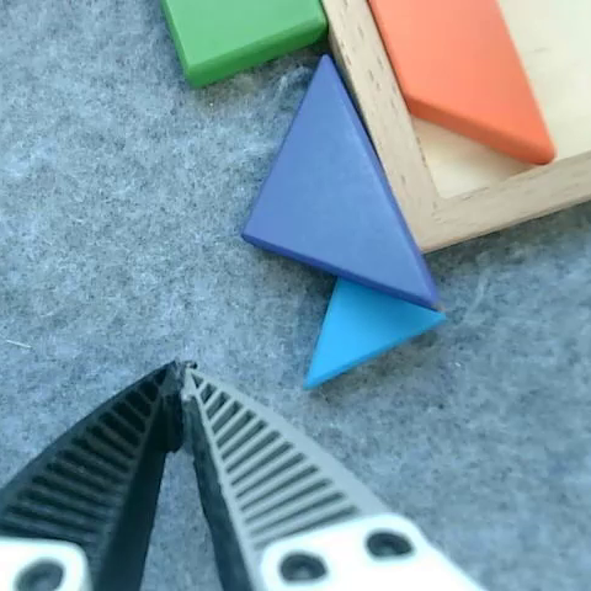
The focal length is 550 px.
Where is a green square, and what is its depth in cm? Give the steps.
Location: (223, 37)
Edge pixels: (175, 43), (313, 43)
Apparent size = 313 − 175 = 138 px
Physical size ≈ 3.3 cm
Depth = focal length × physical size / apparent size = 550 × 3.3 / 138 = 13.2 cm
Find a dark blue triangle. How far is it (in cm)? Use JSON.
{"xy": [325, 212], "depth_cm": 12.0}
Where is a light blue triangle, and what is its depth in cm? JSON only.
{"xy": [366, 323], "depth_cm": 12.1}
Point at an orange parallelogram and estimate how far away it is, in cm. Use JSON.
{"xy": [451, 48], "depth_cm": 12.3}
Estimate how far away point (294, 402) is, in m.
0.13
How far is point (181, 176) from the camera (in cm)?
14.1
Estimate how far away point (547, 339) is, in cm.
12.4
